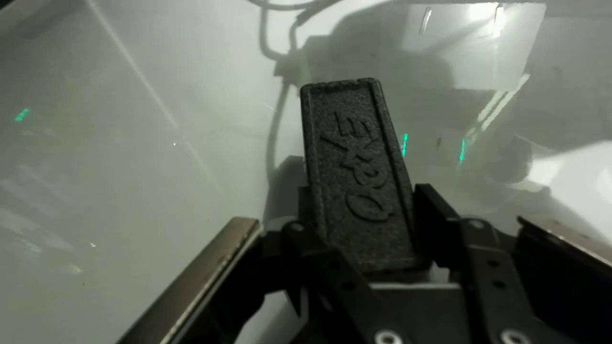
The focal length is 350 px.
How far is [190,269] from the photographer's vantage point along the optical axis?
99mm

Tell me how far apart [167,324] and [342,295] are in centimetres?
4.1

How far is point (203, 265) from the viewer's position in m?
0.100

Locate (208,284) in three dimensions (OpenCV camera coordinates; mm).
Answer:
(-25, 29, 92)

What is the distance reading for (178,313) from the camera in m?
0.083

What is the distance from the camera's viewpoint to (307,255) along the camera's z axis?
9.9 cm

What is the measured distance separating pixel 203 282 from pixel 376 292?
0.046m

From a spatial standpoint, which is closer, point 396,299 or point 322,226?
point 396,299

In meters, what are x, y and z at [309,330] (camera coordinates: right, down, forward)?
(0.001, 0.037, 0.082)

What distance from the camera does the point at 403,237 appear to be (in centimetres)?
15.1

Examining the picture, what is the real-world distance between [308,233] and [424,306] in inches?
1.71

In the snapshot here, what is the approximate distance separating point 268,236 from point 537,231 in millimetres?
91

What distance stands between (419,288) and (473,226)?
0.135ft

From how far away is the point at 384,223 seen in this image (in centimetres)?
15.5

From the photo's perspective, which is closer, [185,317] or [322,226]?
[185,317]

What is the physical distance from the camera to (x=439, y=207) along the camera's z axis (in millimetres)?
142

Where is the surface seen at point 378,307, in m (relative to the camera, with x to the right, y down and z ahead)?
(0.016, 0.030, 0.077)

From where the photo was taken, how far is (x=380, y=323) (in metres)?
0.073

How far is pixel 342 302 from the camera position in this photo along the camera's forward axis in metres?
0.081

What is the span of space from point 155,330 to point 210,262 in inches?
1.01
